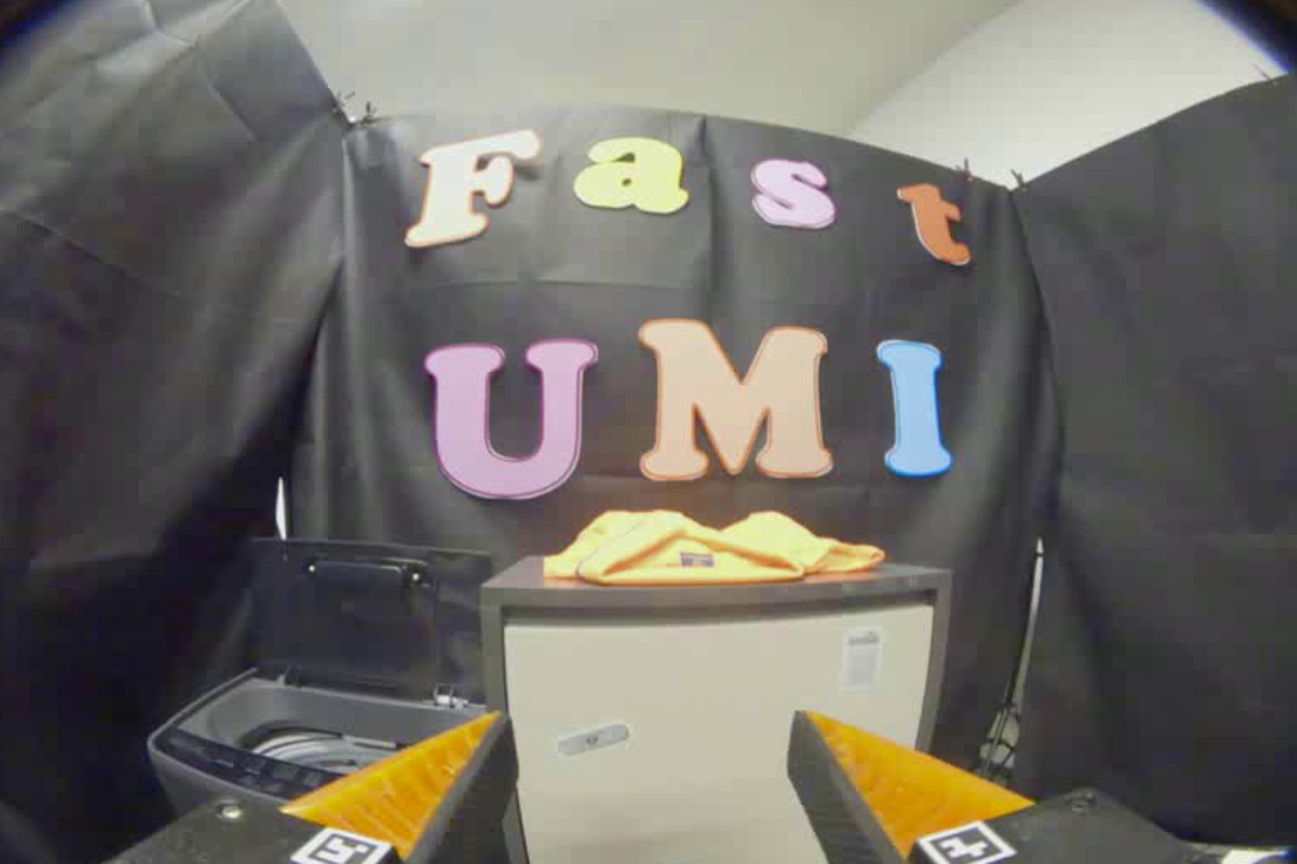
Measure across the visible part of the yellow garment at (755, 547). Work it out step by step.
True size ≈ 27.6 cm
Edge pixels: (567, 547), (878, 547)
Size in pixels = 878 − 567 = 311 px
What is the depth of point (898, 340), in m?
0.935
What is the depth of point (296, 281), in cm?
72.3
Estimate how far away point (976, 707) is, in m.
0.997
